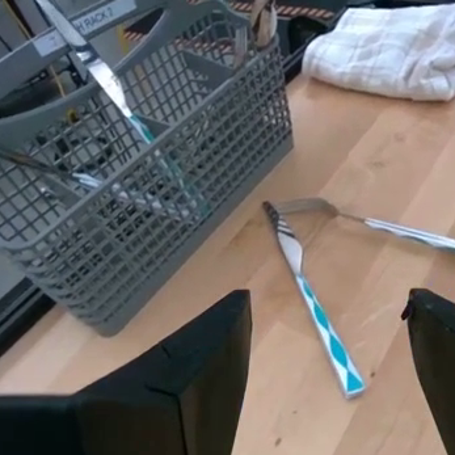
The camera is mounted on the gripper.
**If the arm reached for the image centre instead of the basket at (97, 241), which way would it be off from the basket at (97, 241), right or left?**
right

**Should the camera swing left or right to bring the basket at (97, 241) toward the centre of the view?**
left

